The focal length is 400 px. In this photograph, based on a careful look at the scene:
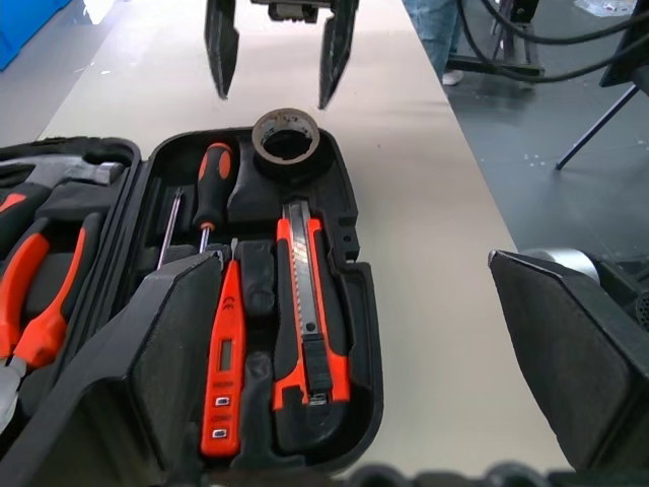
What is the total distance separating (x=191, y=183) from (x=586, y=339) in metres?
0.28

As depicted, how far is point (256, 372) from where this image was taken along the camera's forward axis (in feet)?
0.64

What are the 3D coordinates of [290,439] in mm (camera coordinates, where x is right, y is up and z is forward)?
(-15, -86, 176)

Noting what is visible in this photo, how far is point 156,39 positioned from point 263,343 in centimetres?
46.2

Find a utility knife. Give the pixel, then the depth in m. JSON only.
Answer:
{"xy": [309, 303], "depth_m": 0.216}

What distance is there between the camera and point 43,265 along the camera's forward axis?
0.24 m

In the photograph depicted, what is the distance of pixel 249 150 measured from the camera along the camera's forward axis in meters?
0.30

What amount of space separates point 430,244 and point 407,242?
0.02 meters

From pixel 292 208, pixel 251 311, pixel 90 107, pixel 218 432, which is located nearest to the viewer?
pixel 218 432

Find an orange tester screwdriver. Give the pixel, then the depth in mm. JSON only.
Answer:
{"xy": [222, 354], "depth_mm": 200}

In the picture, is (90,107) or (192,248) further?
(90,107)

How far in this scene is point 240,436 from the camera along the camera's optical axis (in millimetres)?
175

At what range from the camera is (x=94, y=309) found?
20.8 cm

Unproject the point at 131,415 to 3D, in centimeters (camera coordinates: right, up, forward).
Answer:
(-3.0, -2.6, 6.1)

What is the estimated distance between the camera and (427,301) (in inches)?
9.61

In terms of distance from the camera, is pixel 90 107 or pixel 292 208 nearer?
pixel 292 208

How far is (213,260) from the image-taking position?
96 mm

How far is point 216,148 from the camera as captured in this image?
0.30 meters

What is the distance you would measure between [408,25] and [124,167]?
40.9cm
